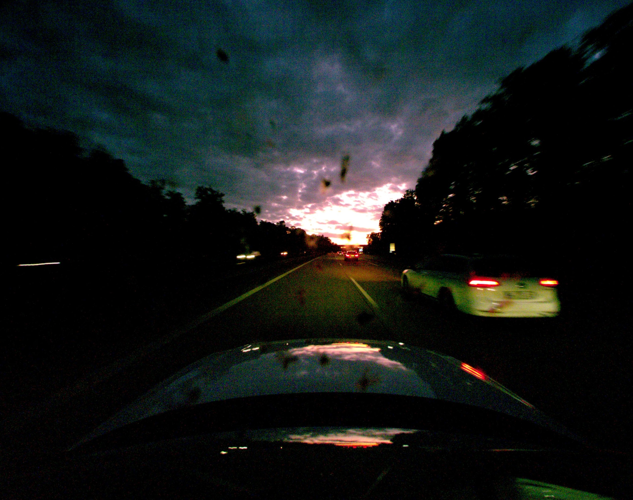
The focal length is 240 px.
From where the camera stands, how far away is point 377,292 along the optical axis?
8.29 metres

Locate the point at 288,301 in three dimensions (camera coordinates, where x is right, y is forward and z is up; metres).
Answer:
(-0.95, 6.98, -1.55)

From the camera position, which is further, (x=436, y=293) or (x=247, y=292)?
(x=247, y=292)

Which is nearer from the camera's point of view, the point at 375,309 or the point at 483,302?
the point at 483,302

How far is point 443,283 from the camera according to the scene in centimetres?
542

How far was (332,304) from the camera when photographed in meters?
6.53

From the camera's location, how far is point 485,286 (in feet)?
13.3

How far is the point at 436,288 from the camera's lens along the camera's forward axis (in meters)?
5.76

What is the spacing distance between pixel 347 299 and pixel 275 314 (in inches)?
95.7

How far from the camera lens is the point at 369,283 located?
1063cm

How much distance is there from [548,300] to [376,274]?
38.1 feet

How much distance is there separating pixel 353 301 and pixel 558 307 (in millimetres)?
4502

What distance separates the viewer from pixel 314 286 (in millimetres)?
10049

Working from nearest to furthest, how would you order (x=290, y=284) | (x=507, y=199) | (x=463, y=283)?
(x=463, y=283)
(x=290, y=284)
(x=507, y=199)

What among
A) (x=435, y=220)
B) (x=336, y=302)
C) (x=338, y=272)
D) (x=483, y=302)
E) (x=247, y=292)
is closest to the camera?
(x=483, y=302)

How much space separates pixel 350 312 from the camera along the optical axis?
5.73 metres

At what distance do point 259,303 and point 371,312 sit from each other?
315 centimetres

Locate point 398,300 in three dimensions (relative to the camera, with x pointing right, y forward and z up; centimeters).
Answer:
(228, 700, -152)

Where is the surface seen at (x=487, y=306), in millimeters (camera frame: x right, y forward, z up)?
(2811, 3999, -955)

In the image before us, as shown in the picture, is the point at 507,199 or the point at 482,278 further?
the point at 507,199

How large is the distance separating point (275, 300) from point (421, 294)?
170 inches

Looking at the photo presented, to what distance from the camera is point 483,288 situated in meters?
4.10

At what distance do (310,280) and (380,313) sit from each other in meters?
6.83
